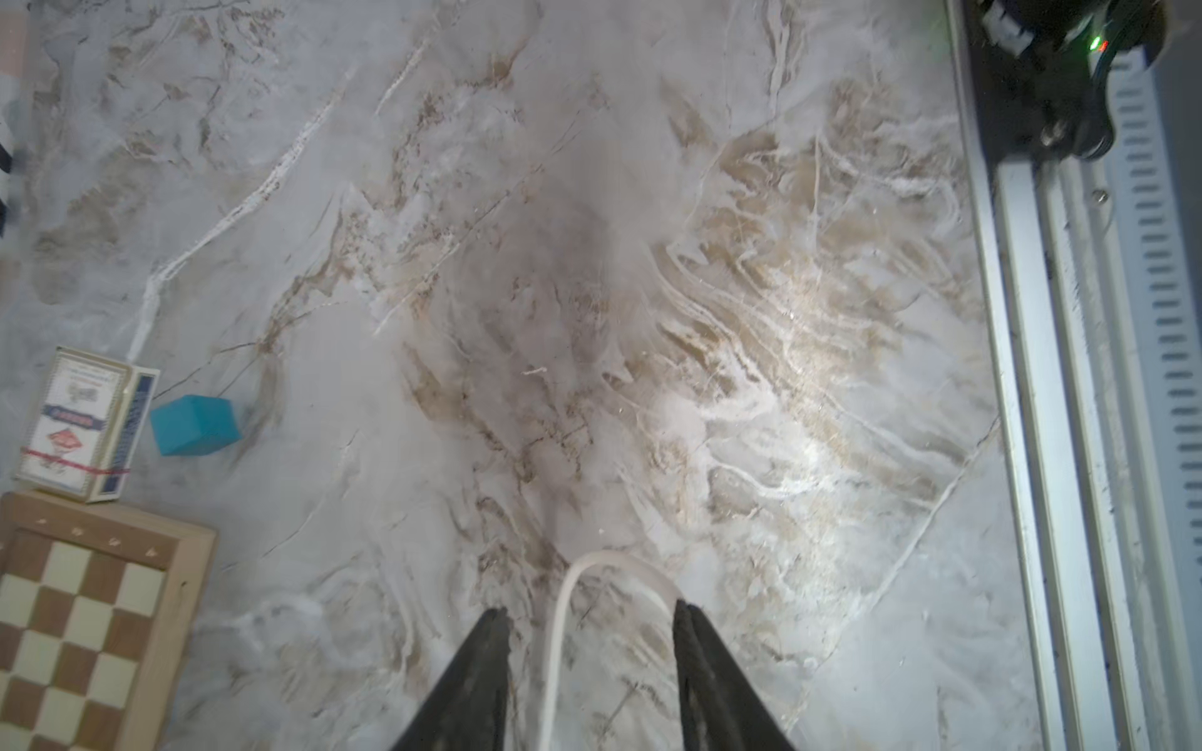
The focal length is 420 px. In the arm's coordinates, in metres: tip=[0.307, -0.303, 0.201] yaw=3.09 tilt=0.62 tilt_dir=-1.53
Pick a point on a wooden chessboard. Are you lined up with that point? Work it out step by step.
Wooden chessboard: at (102, 569)
Going straight down, the gripper lands at: (612, 517)
Error right in the image ≈ -0.315 m
Error up in the image ≈ -0.025 m
Image right, in the arm's axes = (cos(yaw), sin(yaw)) = (cos(3.09), sin(3.09)) = (-0.999, 0.052)
Image up, in the arm's axes = (-sin(yaw), cos(yaw)) = (-0.052, -0.999)
Move = error right × image right + error up × image up = -0.315 × (-0.999, 0.052) + (-0.025) × (-0.052, -0.999) = (0.316, 0.009) m
New position = tip + move = (0.307, -0.303) + (0.316, 0.009) = (0.623, -0.294) m
Distance to move = √(0.316² + 0.009²) = 0.316 m
Lined up (within 0.02 m)? 0.316 ≥ 0.02, so no
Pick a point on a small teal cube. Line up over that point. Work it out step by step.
Small teal cube: at (194, 424)
Going straight down, the gripper lands at: (612, 517)
Error right in the image ≈ -0.266 m
Error up in the image ≈ 0.058 m
Image right, in the arm's axes = (cos(yaw), sin(yaw)) = (cos(3.09), sin(3.09)) = (-0.999, 0.052)
Image up, in the arm's axes = (-sin(yaw), cos(yaw)) = (-0.052, -0.999)
Move = error right × image right + error up × image up = -0.266 × (-0.999, 0.052) + 0.058 × (-0.052, -0.999) = (0.263, -0.072) m
New position = tip + move = (0.307, -0.303) + (0.263, -0.072) = (0.570, -0.375) m
Distance to move = √(0.263² + (-0.072)²) = 0.273 m
Lined up already (within 0.02 m)? 0.273 ≥ 0.02, so no
